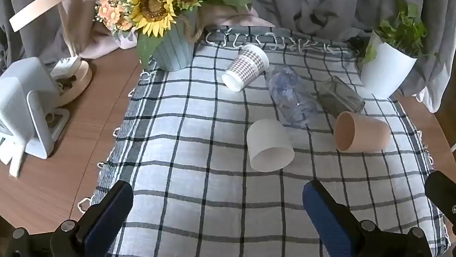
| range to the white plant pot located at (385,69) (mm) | 370 |
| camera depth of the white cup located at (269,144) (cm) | 28.3 |
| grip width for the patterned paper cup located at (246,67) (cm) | 6.1 |
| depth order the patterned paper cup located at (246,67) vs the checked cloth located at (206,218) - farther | patterned paper cup |
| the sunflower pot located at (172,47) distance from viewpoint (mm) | 441 |
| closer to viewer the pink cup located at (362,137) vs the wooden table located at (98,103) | pink cup |
